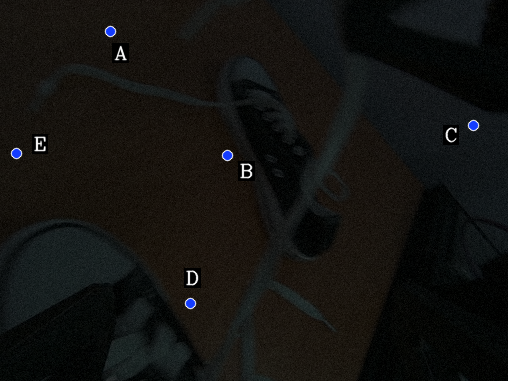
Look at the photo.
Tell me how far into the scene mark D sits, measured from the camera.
23.7cm
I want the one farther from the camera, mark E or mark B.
Mark B
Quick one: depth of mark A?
32.7cm
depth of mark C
56.1cm
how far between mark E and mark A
18.1cm
